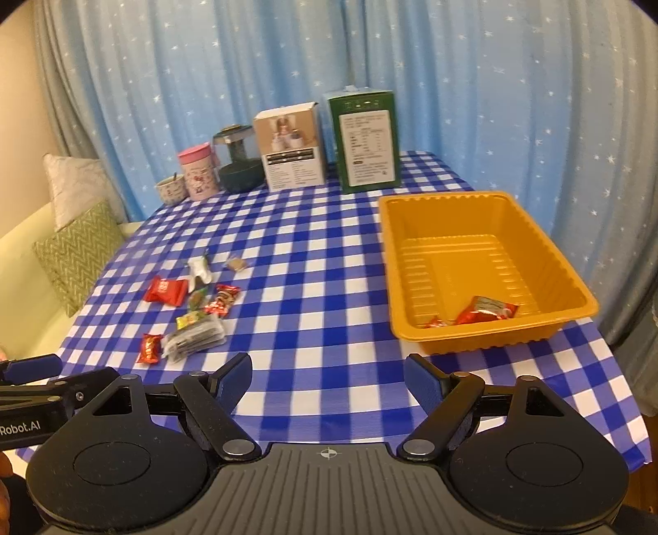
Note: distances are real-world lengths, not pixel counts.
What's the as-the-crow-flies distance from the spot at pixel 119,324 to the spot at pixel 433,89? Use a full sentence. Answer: The actual distance between the spot at pixel 119,324 and the spot at pixel 433,89 is close to 94.2 centimetres.
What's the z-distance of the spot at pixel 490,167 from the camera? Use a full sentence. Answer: By my estimate, the spot at pixel 490,167 is 80.5 centimetres from the camera.
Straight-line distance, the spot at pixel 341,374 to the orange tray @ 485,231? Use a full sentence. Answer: As the crow flies, the spot at pixel 341,374 to the orange tray @ 485,231 is 32.2 centimetres.
